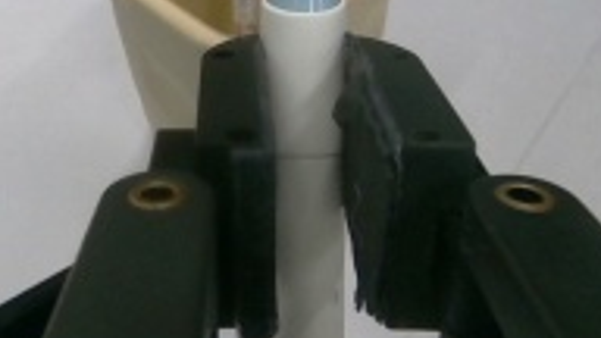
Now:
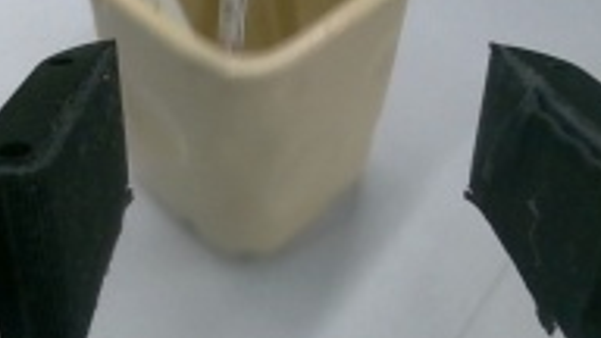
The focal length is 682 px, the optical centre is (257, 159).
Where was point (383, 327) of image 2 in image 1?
hidden
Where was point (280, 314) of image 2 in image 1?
hidden
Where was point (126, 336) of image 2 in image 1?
hidden
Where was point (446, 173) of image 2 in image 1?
hidden
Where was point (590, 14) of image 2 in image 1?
out of view
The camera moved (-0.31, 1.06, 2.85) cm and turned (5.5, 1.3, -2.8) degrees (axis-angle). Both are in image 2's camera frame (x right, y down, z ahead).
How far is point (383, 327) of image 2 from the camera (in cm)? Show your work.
Match in image 1: hidden, so can't triangulate
Depth by eye ~ 24.6 cm
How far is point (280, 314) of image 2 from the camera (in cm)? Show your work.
Match in image 1: hidden, so can't triangulate
Depth by eye ~ 24.9 cm
